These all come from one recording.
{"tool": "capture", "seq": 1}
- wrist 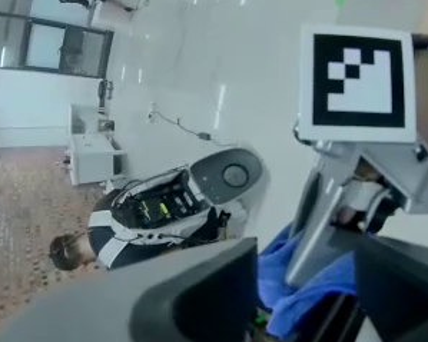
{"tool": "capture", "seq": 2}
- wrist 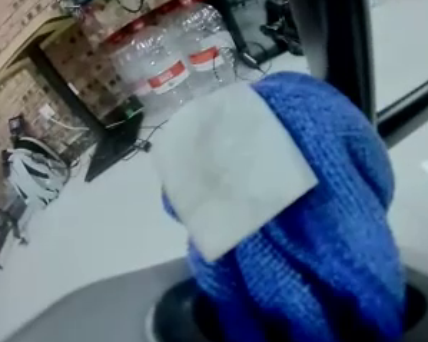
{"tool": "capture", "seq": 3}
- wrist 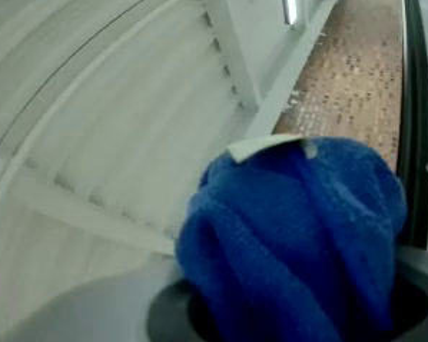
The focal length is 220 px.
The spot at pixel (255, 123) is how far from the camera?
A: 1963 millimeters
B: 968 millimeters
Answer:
A
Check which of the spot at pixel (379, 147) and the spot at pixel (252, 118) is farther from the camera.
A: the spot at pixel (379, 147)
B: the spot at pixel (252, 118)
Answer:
B
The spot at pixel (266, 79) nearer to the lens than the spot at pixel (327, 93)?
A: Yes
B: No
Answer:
B
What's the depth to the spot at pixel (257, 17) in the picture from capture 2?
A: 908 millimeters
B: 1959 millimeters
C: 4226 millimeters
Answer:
A
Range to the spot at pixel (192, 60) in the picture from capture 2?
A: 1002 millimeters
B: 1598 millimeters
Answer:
A
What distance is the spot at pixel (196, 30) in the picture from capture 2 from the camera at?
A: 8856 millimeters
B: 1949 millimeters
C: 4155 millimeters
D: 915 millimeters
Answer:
D
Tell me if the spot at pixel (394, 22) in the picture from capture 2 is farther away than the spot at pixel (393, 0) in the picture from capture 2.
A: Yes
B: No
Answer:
B
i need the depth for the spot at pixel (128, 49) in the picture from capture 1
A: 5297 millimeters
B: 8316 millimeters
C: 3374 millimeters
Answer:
C
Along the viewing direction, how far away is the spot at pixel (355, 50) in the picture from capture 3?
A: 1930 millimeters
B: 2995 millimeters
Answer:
A
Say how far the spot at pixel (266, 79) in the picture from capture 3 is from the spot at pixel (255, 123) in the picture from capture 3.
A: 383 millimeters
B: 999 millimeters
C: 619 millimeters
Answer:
C
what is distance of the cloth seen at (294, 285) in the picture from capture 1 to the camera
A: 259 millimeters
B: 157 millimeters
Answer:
B
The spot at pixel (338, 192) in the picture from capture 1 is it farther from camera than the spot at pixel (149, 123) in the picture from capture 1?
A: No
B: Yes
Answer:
A
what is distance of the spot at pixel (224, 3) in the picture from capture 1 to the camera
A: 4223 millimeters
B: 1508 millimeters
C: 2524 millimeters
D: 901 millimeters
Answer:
B
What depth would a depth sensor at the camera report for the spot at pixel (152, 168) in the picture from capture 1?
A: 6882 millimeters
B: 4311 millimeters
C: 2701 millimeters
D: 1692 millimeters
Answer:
C
